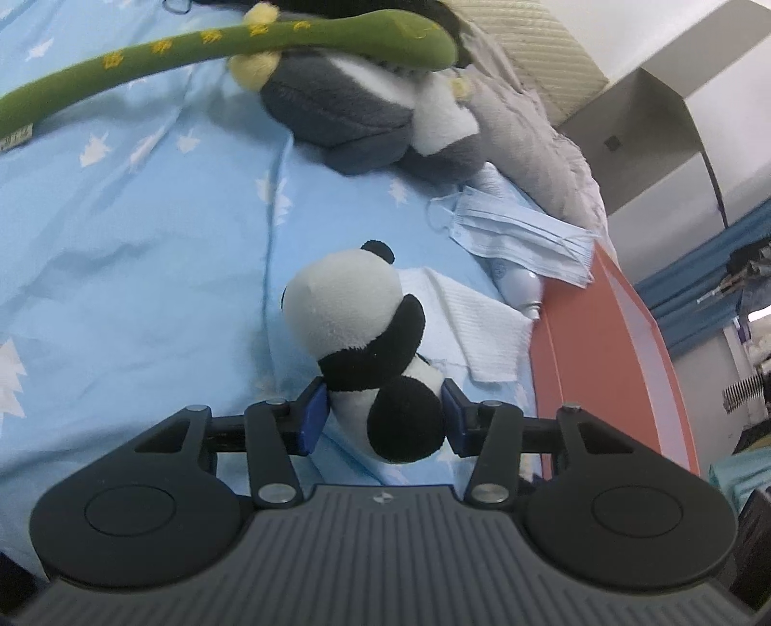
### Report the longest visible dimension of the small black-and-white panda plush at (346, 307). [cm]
9.0 centimetres

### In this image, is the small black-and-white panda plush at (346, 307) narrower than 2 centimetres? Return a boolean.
False

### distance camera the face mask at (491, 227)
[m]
0.403 metres

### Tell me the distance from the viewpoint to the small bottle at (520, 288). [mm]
382 millimetres

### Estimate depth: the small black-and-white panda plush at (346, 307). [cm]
14.0 centimetres

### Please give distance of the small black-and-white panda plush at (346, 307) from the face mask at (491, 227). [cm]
31.0 centimetres

